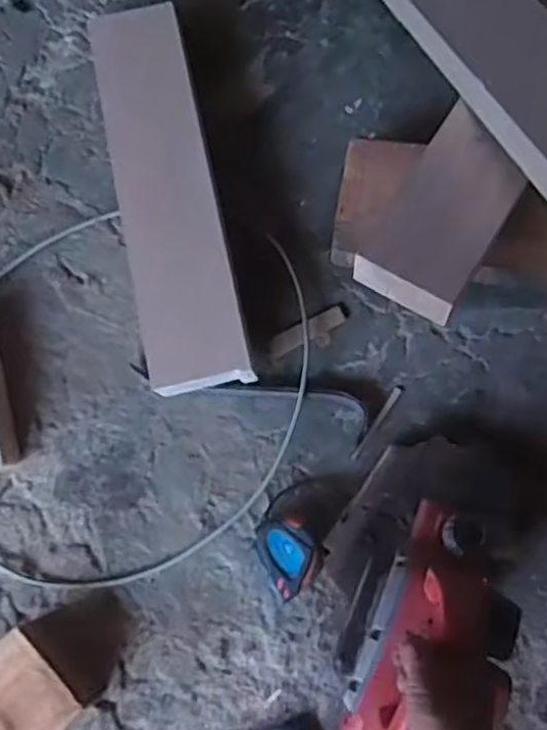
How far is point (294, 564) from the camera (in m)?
0.79
